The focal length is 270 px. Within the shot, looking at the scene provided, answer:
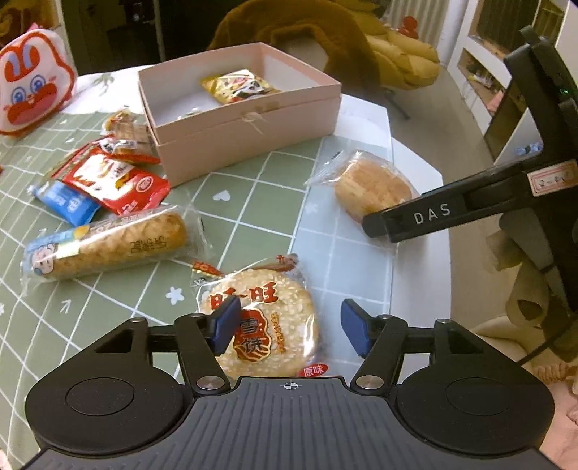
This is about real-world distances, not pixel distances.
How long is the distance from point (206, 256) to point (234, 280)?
0.058 meters

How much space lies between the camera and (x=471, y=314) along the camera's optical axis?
1006 millimetres

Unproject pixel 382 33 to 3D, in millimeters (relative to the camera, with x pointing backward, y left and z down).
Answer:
(-1591, -730, -1620)

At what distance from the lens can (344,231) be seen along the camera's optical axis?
0.754ft

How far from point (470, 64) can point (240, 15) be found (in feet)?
11.409

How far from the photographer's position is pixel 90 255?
0.551 feet

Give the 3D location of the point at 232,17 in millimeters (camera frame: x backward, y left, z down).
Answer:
(-569, 162, -628)

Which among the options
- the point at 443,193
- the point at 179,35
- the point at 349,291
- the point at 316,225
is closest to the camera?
the point at 443,193

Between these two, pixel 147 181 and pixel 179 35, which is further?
pixel 179 35

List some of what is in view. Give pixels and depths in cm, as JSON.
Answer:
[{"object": "blue pack", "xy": [69, 203], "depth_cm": 20.9}, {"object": "wrapped roll cake", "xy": [108, 246], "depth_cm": 17.1}, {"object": "bun", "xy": [369, 184], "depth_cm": 21.2}, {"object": "red-lettered wrapper", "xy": [264, 318], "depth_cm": 14.2}]

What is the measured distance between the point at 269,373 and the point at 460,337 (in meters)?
0.093

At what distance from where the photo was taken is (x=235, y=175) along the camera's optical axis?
0.256 metres

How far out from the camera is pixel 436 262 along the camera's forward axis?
0.219 m

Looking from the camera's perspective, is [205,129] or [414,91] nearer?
[205,129]

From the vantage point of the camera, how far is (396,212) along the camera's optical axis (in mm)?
143

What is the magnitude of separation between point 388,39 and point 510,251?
219.9 centimetres

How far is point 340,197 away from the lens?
223mm

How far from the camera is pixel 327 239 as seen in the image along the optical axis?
0.224 meters
